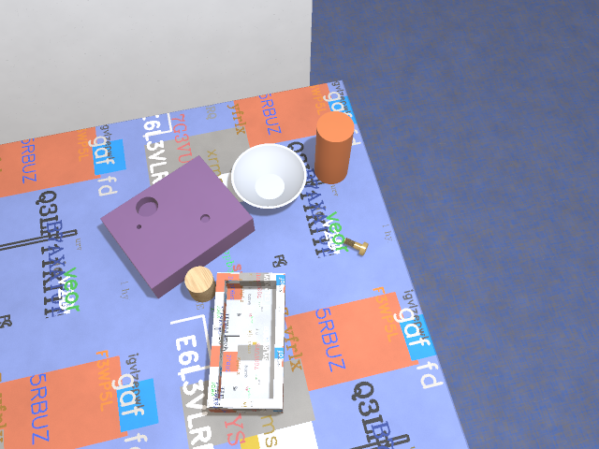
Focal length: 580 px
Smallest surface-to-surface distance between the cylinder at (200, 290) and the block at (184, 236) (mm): 7mm
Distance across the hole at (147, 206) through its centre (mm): 24mm
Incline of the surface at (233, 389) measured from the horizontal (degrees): 0°
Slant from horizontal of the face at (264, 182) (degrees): 0°
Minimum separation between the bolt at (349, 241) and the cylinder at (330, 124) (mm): 74mm
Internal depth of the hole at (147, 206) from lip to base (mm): 13mm
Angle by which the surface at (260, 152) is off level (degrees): 53°
